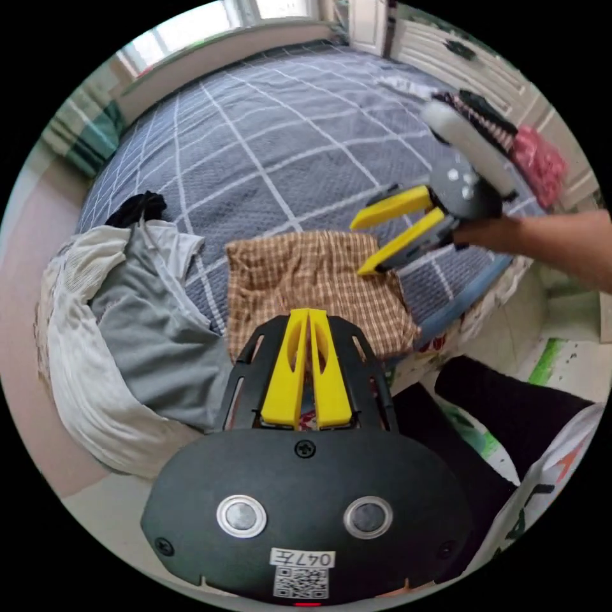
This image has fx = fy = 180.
which one is more distant pixel (x=198, y=401) or pixel (x=465, y=346) Answer: Pixel (x=465, y=346)
Determine the distance from pixel (x=465, y=291) to pixel (x=292, y=223). Answer in centimetres. No need to be exact. Answer: ~34 cm
What's the camera depth reading for pixel (x=292, y=223)? Answer in centimetres. No need to be exact. Answer: ~29 cm
Determine the distance from pixel (x=165, y=375) to pixel (x=245, y=201). Answer in centimetres. No need to be exact. Answer: ~34 cm
Work out how far pixel (x=198, y=401) is from pixel (x=465, y=346). Answer in centimetres. No need to be exact. Answer: ~49 cm
